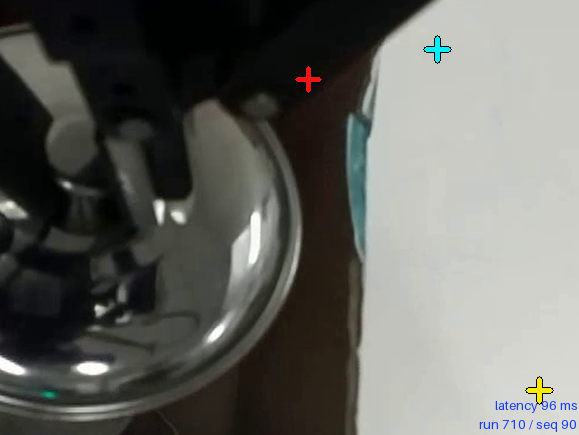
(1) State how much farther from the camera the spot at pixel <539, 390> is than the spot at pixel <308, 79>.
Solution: 11.1 inches
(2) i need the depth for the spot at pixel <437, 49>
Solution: 19.0 inches
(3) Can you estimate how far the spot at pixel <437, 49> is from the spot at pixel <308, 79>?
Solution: 15.0 inches
